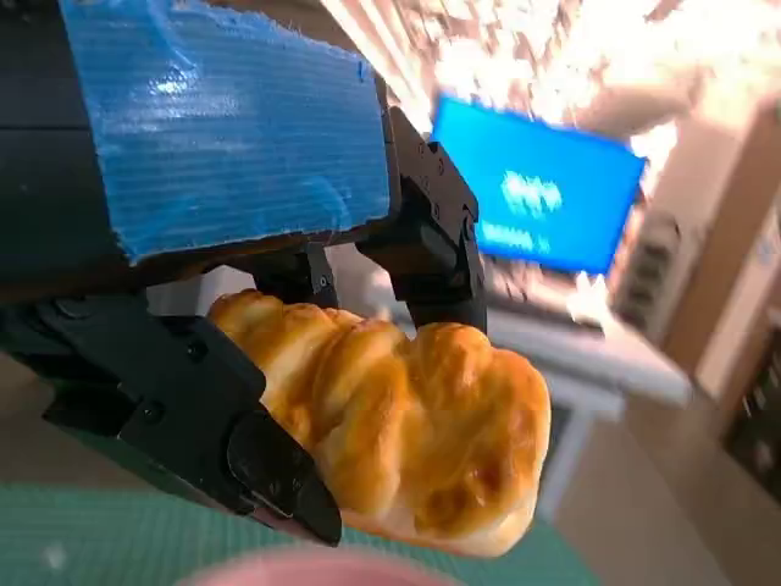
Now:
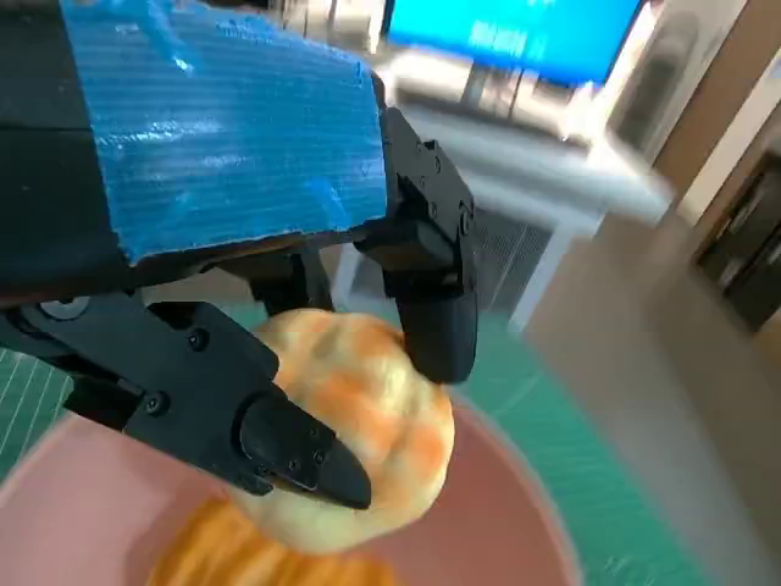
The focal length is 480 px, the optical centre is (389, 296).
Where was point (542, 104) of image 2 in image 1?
[550, 289]
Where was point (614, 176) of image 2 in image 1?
[628, 352]
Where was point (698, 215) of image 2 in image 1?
[716, 392]
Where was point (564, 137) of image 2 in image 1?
[574, 318]
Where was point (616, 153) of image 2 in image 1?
[626, 332]
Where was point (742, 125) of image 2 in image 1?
[740, 306]
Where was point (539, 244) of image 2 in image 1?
[561, 424]
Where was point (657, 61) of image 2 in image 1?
[648, 250]
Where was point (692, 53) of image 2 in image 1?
[679, 243]
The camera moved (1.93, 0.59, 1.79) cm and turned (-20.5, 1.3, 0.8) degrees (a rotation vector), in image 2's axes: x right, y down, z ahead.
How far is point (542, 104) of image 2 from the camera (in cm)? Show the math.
Same point in image 1: (550, 289)
Lens distortion: small
With the camera's turn undone = (550, 289) rotated by (20.5, -1.3, -0.8) degrees = (548, 107)
Parallax in x = 548 - 542 = 6 px, too small to triangulate
Depth ≈ 130.2 cm
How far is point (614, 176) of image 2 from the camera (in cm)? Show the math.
Same point in image 1: (628, 352)
Lens distortion: small
With the camera's turn undone = (628, 352) rotated by (20.5, -1.3, -0.8) degrees = (620, 175)
Parallax in x = 620 - 614 = 6 px, too small to triangulate
Depth ≈ 96.2 cm
